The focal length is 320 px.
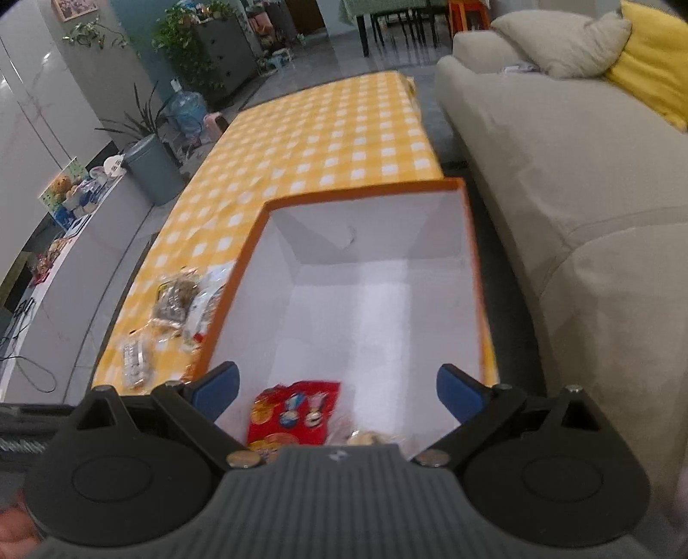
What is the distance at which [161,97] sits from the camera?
199.5cm

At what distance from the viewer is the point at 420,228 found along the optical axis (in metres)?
0.337

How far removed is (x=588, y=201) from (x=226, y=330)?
519 mm

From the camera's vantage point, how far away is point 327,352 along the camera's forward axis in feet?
1.103

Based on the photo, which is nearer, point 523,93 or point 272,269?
point 272,269

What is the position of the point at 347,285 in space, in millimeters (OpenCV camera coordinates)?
(9, -4, 380)

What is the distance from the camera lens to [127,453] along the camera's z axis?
0.163 feet

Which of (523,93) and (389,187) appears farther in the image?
(523,93)

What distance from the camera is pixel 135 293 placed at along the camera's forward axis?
0.514 metres

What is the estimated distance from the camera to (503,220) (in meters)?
0.611

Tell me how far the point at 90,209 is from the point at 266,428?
1700mm

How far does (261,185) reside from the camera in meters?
0.591

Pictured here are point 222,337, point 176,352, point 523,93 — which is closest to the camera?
point 222,337

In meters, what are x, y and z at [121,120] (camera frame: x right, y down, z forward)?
(-1.530, -1.177, 1.636)

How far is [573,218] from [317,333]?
402 millimetres

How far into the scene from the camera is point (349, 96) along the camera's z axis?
2.585 ft

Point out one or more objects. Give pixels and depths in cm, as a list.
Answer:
- table (336,129): 66.1 cm
- box (258,224): 32.8 cm
- grey bin (153,168): 150.1 cm
- beige sofa (581,181): 39.3 cm

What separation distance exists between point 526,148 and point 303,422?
592mm
